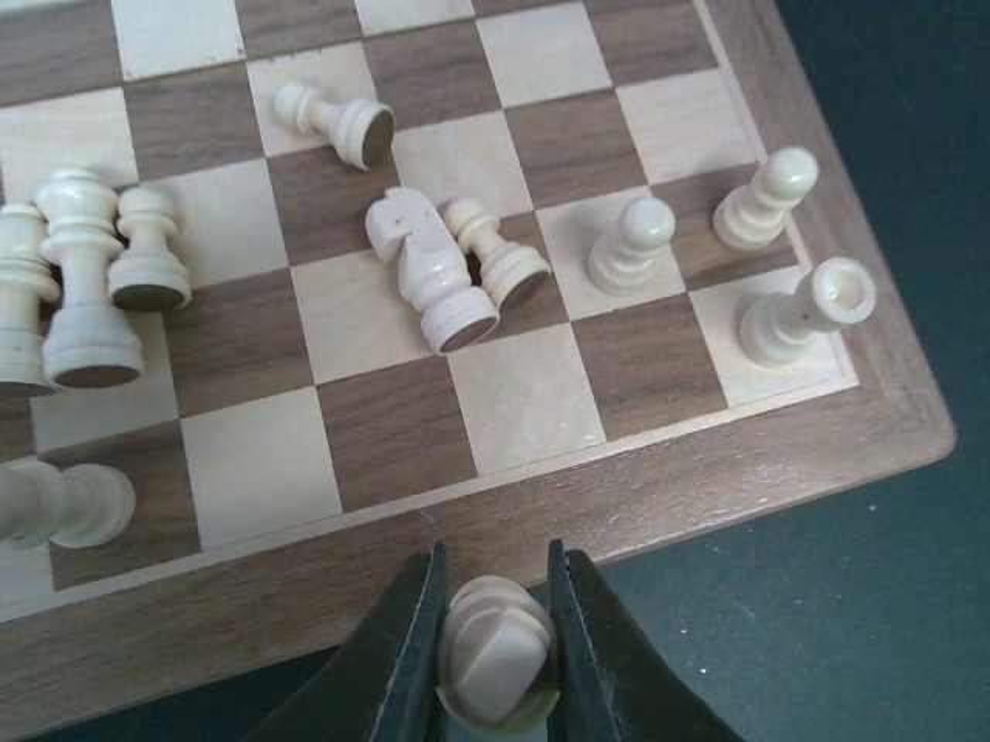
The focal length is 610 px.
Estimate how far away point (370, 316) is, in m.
0.142
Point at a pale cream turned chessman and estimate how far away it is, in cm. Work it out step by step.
Location: (359, 127)
Opposite edges: (274, 103), (390, 142)
Size in pixels = sqrt((390 - 274)^2 + (142 - 103)^2) = 122 px
Physical size ≈ 2.9 cm
Distance from the camera = focal length * physical size / size in pixels = 610 * 2.9 / 122 = 14.5 cm
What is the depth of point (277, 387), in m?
0.137
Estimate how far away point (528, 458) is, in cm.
13.7
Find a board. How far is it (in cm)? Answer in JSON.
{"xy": [297, 444], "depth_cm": 13.5}
